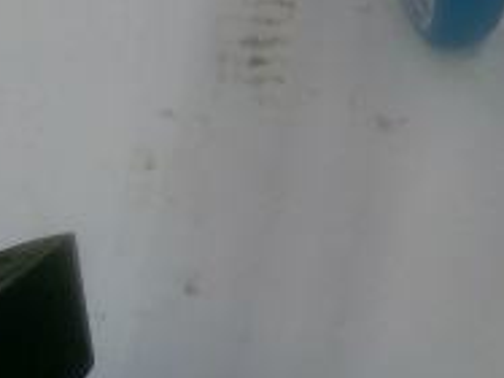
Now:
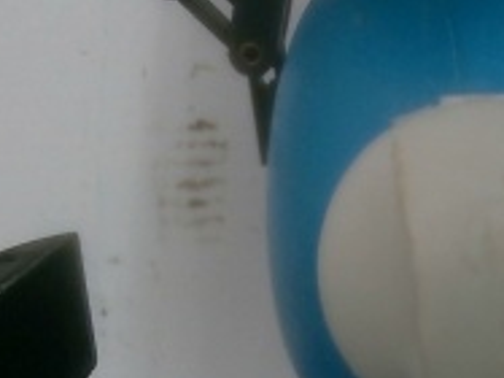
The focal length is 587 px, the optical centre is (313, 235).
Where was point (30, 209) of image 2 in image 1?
[88, 55]
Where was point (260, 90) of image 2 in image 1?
moved
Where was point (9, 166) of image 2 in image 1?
[72, 10]
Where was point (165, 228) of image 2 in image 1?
[223, 84]
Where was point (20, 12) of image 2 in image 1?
out of view
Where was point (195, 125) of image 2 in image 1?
out of view
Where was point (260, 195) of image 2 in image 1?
[323, 57]
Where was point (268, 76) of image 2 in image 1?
moved
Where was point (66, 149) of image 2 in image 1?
out of view
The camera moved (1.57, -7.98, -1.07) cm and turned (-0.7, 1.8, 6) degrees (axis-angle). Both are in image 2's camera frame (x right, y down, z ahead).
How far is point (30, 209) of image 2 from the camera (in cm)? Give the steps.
Match in image 1: (88, 55)
Lens distortion: small
With the camera's turn undone = (88, 55) rotated by (0.7, -1.8, -6) degrees = (47, 71)
Shift in y = 71 - 209 = -138 px
Pixels from centre = 71 - 235 = -164 px
Depth = (focal length * move down - pixels from centre * move ahead) / shift = (587 * (-7.98) - (-164) * (-1.07)) / (-138) = (-4684.26 - 175.48) / (-138) = -4859.74 / (-138) = 35.2 cm
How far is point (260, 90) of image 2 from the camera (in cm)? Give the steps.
Match in image 1: it moved, so can't triangulate
Estimated depth ≈ 10.9 cm
